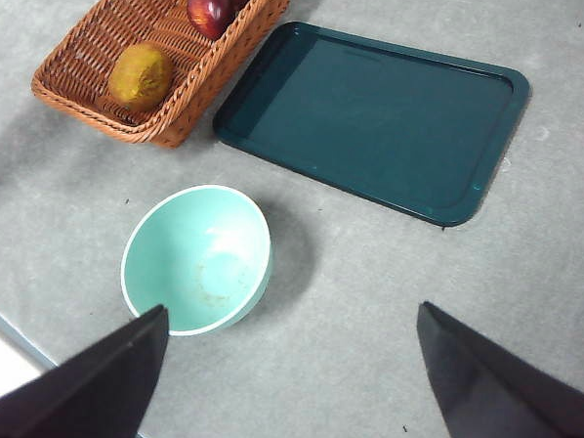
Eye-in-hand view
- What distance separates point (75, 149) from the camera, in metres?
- About 0.492m
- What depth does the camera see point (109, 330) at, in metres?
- About 0.388m
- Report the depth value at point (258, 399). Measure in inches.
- About 13.1in
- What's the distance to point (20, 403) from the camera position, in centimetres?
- About 7.5cm
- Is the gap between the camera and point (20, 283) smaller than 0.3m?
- Nope
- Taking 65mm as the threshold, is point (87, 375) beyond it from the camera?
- Yep
